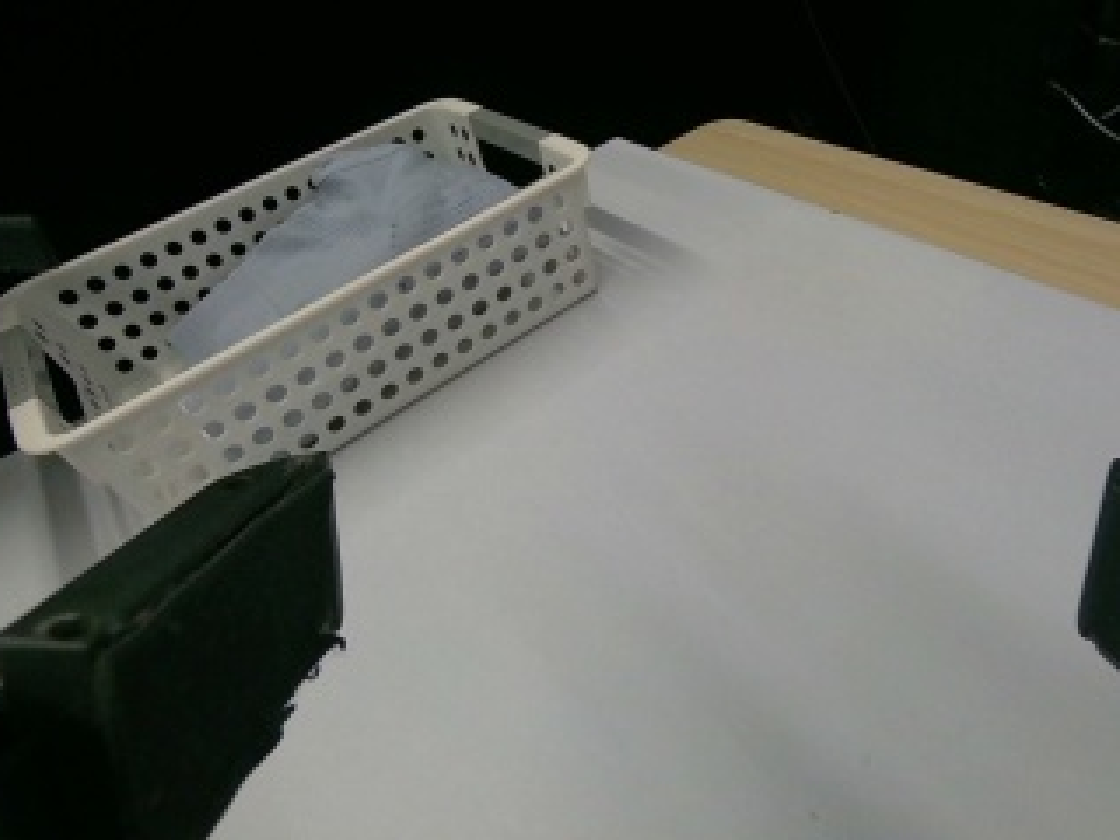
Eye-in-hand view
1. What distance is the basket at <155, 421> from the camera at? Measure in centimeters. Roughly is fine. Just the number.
29
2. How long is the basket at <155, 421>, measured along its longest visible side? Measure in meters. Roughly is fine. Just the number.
0.26
